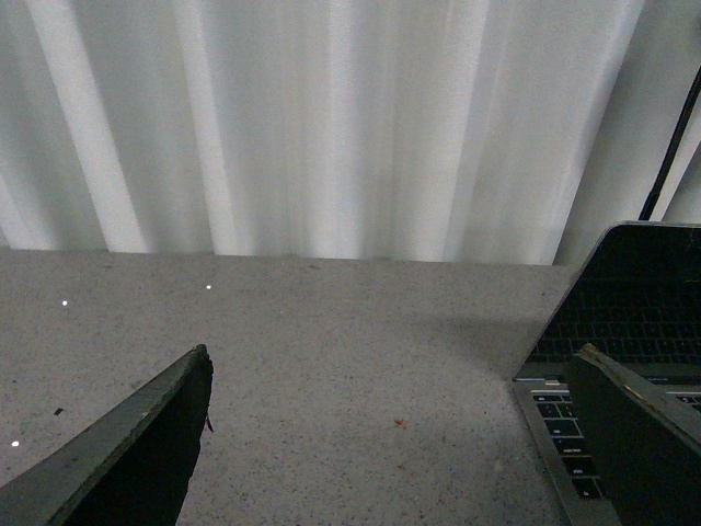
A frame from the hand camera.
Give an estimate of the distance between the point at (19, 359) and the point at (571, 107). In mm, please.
671 mm

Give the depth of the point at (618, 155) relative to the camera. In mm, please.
577 mm

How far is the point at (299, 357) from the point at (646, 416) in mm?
399 mm

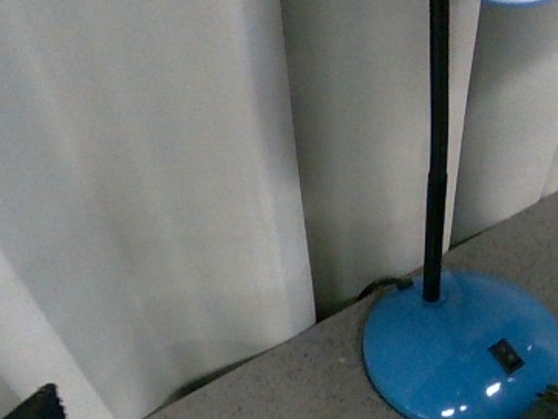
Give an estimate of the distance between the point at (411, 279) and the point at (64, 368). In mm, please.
263 mm

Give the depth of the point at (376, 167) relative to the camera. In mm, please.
432 mm

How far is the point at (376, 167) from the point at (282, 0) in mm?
140 mm

